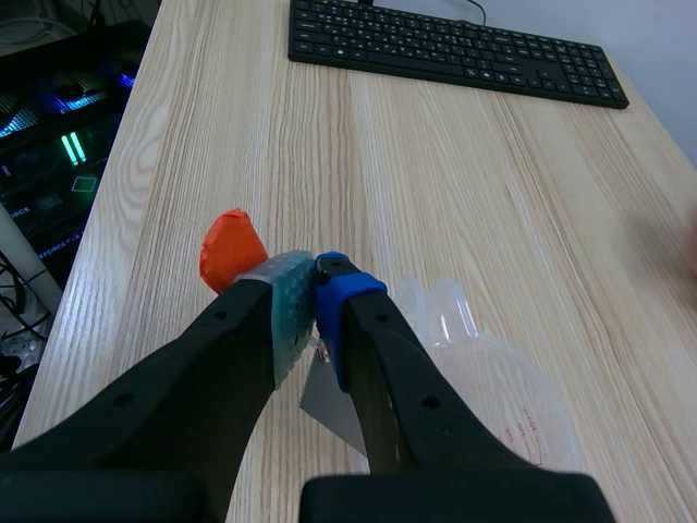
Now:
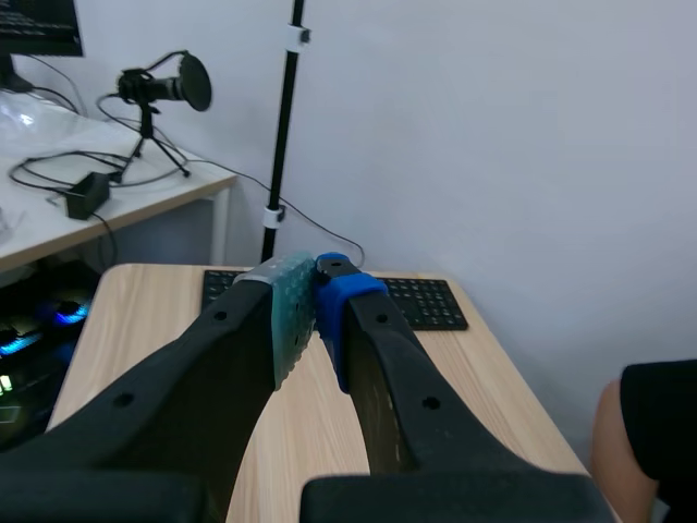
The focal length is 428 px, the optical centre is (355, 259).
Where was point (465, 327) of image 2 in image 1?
[625, 105]
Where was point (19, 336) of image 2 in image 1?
[83, 92]
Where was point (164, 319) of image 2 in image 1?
[244, 46]
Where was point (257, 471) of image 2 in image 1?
[367, 216]
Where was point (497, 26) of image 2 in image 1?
out of view
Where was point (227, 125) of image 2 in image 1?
out of view
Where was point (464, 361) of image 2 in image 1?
[622, 142]
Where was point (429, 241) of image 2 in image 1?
out of view
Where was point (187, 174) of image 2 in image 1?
out of view
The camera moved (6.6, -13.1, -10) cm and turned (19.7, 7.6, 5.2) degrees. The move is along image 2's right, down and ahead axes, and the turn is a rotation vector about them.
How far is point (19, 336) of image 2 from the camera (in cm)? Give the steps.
Match in image 1: (83, 92)
Lens distortion: too large to triangulate
Depth: about 76.4 cm
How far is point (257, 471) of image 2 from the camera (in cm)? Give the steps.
Match in image 1: (367, 216)
Lens distortion: small
Without the rotation = (367, 216) rotated by (-19.7, -7.6, -5.2) degrees = (312, 367)
Parallax in y = 367 - 471 = -104 px
Pixels from centre = 367 - 259 = 108 px
Depth = (focal length * move down - pixels from centre * move ahead) / parallax = (428 * (-13.1) - 108 * (-10)) / (-104) = (-5606.8 - (-1080)) / (-104) = -4526.8 / (-104) = 43.5 cm
